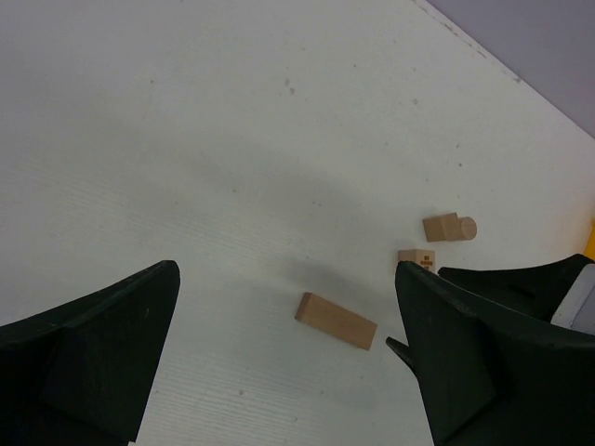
(1) how far away is the spot at (69, 428) from the camera in this shot
Answer in a sentence.
Solution: I'd estimate 79 mm.
(2) Need the camera-distance difference: the spot at (500, 175) minus the spot at (267, 89). Tell me briefly.
Solution: 157 mm.
(3) Which one's nearer, the spot at (385, 112) or the spot at (284, 297)? Tell me briefly.
Solution: The spot at (284, 297).
(4) Could you estimate how far the spot at (438, 78) is from the camera? Answer in a sentence.
Solution: Its depth is about 499 mm.
(5) Give me the depth of the spot at (44, 35). Tell me briefly.
Solution: Approximately 295 mm.
